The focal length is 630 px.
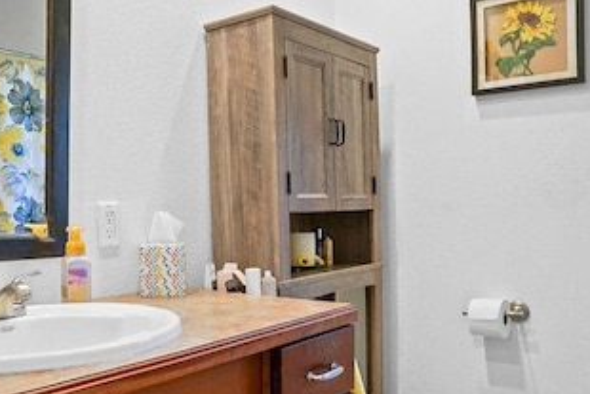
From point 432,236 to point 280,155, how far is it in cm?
86

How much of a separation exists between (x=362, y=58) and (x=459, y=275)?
86 centimetres

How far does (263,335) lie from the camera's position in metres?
1.23

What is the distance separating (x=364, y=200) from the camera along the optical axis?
237cm

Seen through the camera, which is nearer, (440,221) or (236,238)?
(236,238)

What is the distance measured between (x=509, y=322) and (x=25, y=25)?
6.02 ft

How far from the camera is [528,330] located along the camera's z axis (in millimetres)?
2291

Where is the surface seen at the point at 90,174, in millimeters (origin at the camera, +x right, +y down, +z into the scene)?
(-548, -61, 1610)

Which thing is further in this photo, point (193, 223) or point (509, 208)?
point (509, 208)

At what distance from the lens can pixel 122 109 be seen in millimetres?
1714

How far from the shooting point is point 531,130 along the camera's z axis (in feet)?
7.52

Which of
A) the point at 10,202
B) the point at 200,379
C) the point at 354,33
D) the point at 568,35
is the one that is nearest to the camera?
the point at 200,379

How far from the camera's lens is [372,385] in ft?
8.07

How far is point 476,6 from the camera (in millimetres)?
2373

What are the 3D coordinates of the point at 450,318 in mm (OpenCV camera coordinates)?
(549, 446, 2436)

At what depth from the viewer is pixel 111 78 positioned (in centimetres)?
168

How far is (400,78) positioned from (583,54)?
2.02 ft

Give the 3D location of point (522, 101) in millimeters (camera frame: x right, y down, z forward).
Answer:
(756, -326, 2310)

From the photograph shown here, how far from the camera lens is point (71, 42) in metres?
1.56

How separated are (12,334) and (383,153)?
5.68 feet

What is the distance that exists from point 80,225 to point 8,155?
10.9 inches

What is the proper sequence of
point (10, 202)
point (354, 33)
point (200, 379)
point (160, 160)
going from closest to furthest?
point (200, 379) < point (10, 202) < point (160, 160) < point (354, 33)

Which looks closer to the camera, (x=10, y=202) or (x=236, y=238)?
(x=10, y=202)
